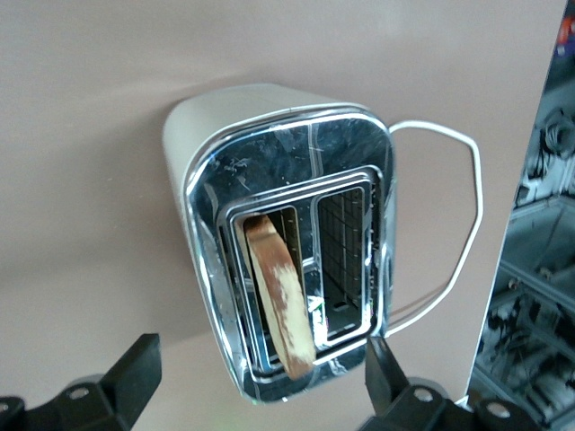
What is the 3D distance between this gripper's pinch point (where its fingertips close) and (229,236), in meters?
0.077

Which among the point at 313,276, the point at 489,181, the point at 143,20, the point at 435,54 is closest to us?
the point at 313,276

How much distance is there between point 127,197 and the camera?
0.359m

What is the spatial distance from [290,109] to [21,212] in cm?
28.7

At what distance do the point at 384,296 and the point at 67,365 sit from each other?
376 mm

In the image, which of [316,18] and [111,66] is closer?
[111,66]

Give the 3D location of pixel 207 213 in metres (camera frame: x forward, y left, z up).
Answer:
(0.207, 0.049, 0.002)

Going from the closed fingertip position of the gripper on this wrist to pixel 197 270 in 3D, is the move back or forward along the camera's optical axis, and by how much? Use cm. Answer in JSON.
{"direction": "forward", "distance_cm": 6.5}

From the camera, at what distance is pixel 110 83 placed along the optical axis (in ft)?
1.027

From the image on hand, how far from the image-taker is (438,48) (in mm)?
433

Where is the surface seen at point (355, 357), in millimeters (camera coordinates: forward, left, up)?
(316, -60, -129)

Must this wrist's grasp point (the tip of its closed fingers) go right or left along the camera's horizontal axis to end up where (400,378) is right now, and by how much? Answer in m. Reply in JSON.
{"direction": "right", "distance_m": 0.047}

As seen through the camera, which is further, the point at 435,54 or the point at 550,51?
the point at 550,51

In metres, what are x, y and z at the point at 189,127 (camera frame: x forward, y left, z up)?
(0.241, 0.070, 0.062)

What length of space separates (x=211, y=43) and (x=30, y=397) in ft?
1.477

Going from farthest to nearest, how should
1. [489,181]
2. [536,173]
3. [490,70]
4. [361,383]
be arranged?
[536,173] → [361,383] → [489,181] → [490,70]

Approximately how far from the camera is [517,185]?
0.602m

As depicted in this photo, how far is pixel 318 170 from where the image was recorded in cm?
22.1

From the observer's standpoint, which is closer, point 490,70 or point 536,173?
point 490,70

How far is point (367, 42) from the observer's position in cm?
39.3

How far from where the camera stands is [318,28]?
365mm

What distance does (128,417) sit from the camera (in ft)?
0.395

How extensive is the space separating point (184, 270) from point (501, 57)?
1.678 feet

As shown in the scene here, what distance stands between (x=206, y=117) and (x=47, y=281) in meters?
0.268

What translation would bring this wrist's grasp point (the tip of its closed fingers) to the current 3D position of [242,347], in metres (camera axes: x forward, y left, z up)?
(0.102, 0.026, -0.040)

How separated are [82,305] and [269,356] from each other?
0.789 ft

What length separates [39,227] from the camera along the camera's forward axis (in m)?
0.338
